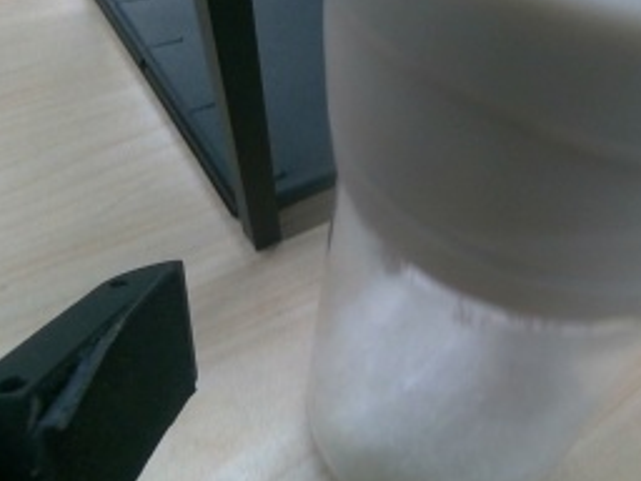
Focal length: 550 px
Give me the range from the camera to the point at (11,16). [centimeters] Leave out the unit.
26.6

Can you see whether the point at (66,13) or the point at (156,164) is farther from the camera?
point at (66,13)

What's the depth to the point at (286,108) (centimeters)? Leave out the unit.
22.4

